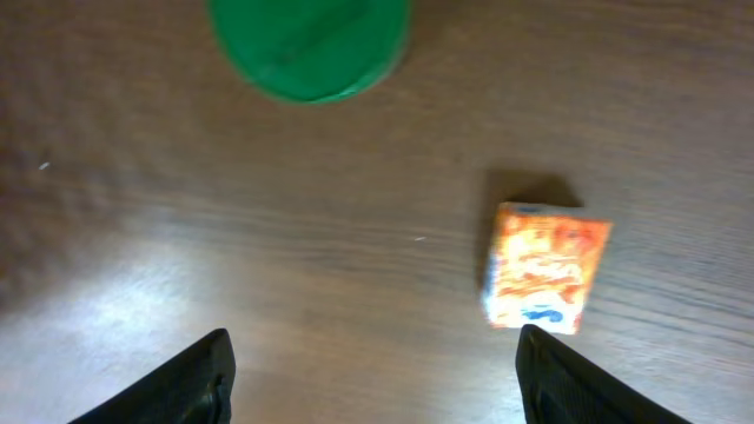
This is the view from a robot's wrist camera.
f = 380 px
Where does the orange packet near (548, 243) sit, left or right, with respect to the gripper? right
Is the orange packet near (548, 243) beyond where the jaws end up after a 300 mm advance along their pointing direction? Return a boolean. false
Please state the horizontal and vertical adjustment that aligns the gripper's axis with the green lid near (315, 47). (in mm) left: 20 mm, up: 66 mm
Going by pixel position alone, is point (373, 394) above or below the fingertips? below
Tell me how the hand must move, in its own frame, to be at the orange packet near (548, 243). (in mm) right: 92 mm, down: 32 mm, forward: 105 mm
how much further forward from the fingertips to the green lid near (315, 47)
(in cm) 6.8 cm
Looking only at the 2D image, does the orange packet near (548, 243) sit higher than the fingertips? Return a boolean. true
